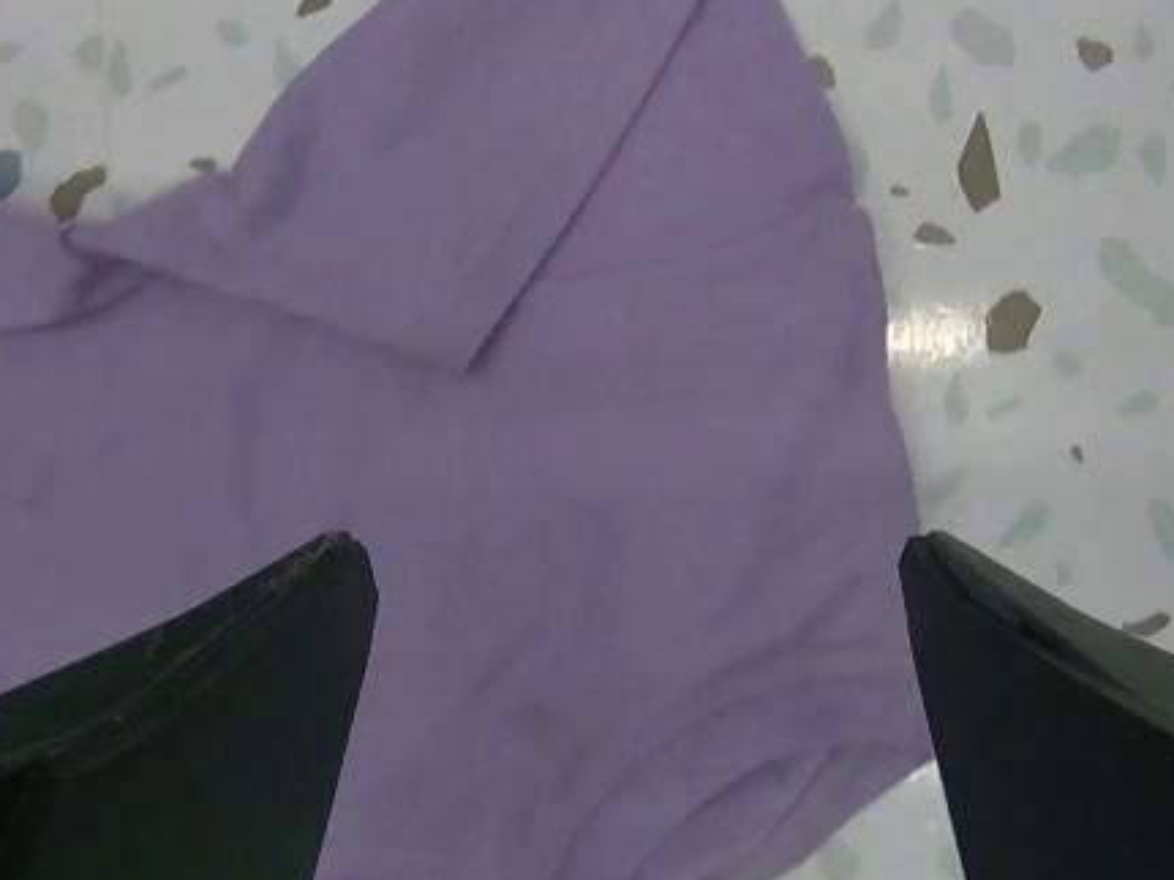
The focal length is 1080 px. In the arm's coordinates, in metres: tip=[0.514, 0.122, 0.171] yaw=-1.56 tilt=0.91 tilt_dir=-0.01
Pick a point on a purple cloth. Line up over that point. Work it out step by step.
Purple cloth: pixel (521, 309)
Going straight down, the gripper lands at: (630, 511)
Offset right in the image ≈ -0.029 m
Offset up in the image ≈ 0.057 m
Image right, in the arm's axes = (cos(yaw), sin(yaw)) = (cos(-1.56), sin(-1.56)) = (0.011, -1.000)
Image up, in the arm's axes = (-sin(yaw), cos(yaw)) = (1.000, 0.011)
Move = offset right × image right + offset up × image up = -0.029 × (0.011, -1.000) + 0.057 × (1.000, 0.011) = (0.057, 0.030) m
Goal = tip + move = (0.514, 0.122) + (0.057, 0.030) = (0.571, 0.152) m
Distance to move = √(0.057² + 0.030²) = 0.064 m
Lined up already (within 0.02 m)? 0.064 ≥ 0.02, so no
